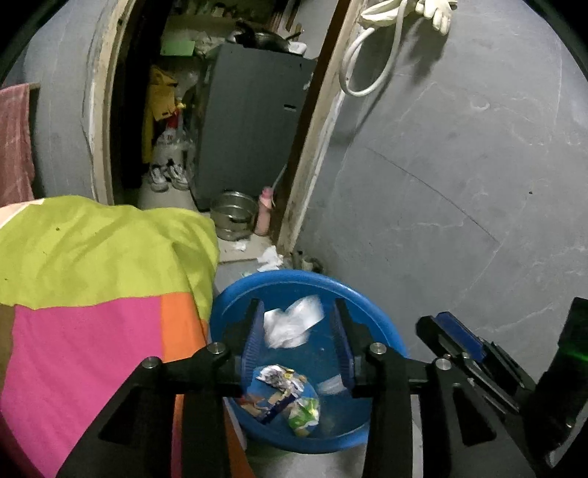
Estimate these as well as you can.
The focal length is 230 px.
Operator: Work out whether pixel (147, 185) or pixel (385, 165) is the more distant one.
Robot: pixel (147, 185)
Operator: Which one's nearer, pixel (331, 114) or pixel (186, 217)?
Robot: pixel (186, 217)
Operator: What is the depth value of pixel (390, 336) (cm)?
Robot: 29.0
